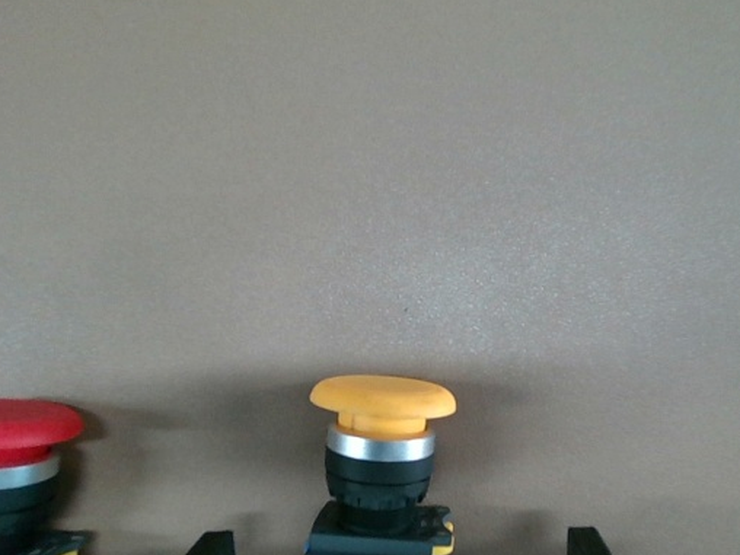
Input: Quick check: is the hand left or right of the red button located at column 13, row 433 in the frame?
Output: right
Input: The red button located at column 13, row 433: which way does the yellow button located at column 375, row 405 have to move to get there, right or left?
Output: left
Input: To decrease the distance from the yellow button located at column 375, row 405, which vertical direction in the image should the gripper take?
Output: up
